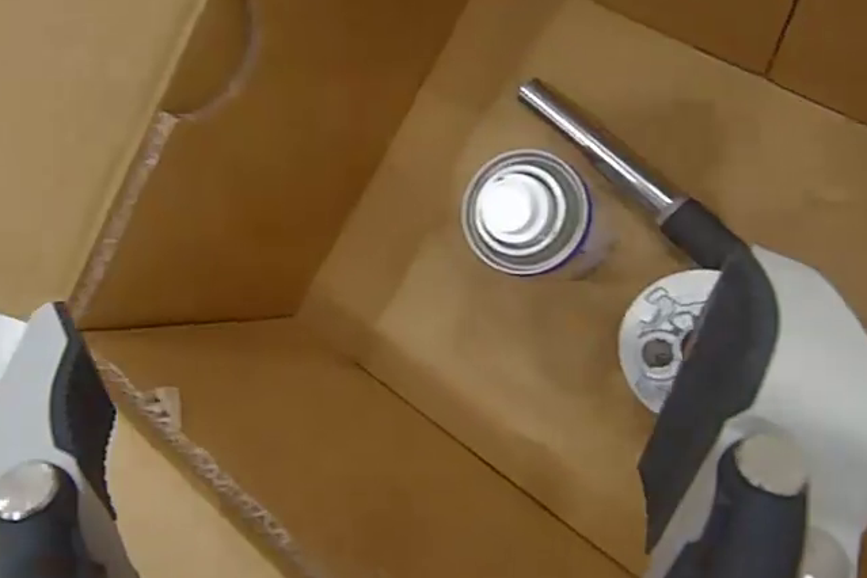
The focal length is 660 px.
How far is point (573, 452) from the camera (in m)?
0.308
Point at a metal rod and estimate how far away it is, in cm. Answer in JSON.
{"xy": [590, 144], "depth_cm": 30.0}
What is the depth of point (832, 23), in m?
0.205
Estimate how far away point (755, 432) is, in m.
0.075
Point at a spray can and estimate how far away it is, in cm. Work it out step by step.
Location: (527, 213)
Endpoints: (461, 213), (593, 213)
Apparent size = 593 - 461 = 132 px
True size ≈ 4.5 cm
Depth = focal length · true size / apparent size = 660 · 4.5 / 132 = 22.5 cm
